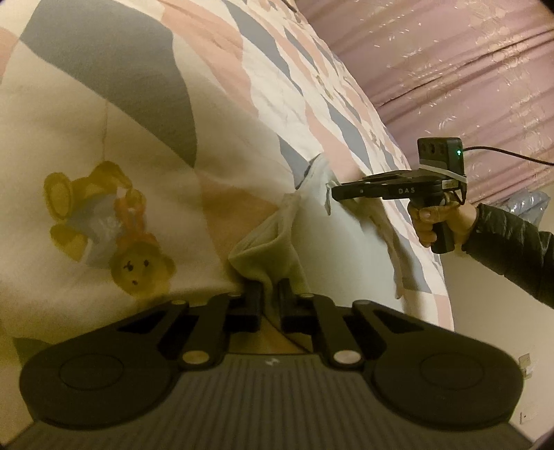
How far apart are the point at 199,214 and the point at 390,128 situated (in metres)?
1.753

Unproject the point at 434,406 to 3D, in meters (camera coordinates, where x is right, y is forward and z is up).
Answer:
(0.035, 0.037, -0.040)

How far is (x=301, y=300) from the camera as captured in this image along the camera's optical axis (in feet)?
0.343

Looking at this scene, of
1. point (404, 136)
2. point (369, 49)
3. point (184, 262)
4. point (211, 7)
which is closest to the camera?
point (184, 262)

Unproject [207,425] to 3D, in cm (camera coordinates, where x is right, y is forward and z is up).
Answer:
(-1.3, 3.8, -4.0)

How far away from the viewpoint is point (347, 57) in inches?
53.95

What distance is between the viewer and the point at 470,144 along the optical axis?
4.474ft

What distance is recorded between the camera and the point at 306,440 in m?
0.035

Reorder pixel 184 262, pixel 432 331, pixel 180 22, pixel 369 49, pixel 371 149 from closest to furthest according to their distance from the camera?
pixel 432 331
pixel 184 262
pixel 180 22
pixel 371 149
pixel 369 49

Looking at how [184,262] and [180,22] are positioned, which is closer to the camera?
[184,262]

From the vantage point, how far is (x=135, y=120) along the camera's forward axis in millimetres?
117

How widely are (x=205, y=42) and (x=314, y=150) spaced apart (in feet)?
0.635

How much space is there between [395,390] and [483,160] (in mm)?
2088

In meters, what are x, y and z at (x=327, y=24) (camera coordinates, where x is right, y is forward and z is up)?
(0.354, 1.269, 1.259)

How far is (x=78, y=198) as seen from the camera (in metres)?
0.085

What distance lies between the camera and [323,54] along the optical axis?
0.716m

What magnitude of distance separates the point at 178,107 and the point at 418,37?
1.750m

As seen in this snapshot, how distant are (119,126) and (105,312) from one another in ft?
0.292

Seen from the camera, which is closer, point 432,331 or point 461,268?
point 432,331

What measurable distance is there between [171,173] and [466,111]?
1.897 meters

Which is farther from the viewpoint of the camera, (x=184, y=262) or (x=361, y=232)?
(x=361, y=232)

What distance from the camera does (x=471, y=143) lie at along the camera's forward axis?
1.357 meters

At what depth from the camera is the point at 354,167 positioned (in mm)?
420
